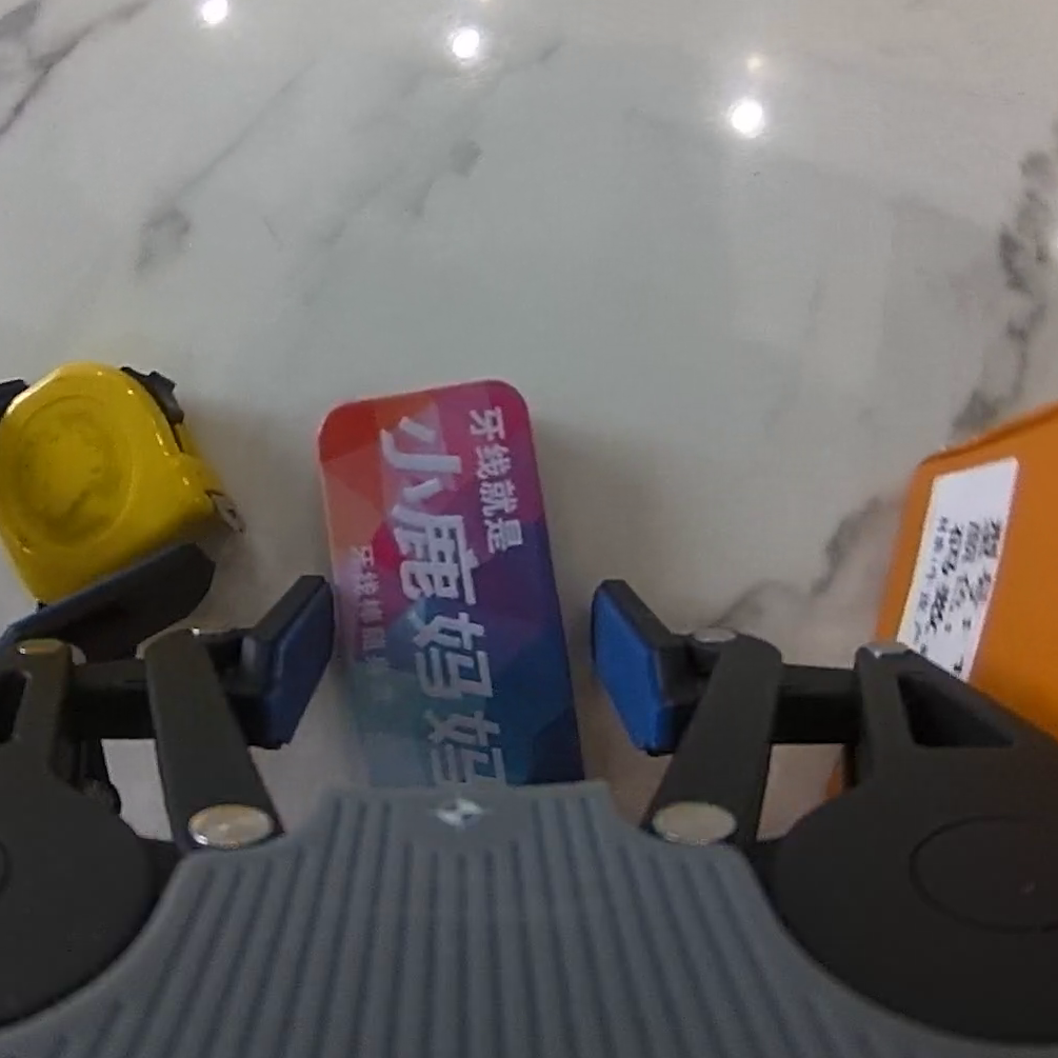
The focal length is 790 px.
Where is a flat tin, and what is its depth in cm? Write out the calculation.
Pixel: (452, 576)
Endpoints: (339, 610), (552, 576)
Span in the image = √((552 − 339)² + (610 − 576)²) = 216 px
Real span ≈ 3.7 cm
Depth = focal length × real span ÷ span in the image = 790 × 3.7 ÷ 216 = 13.5 cm
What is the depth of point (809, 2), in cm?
20.8
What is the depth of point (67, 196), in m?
0.213
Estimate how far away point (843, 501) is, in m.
0.178
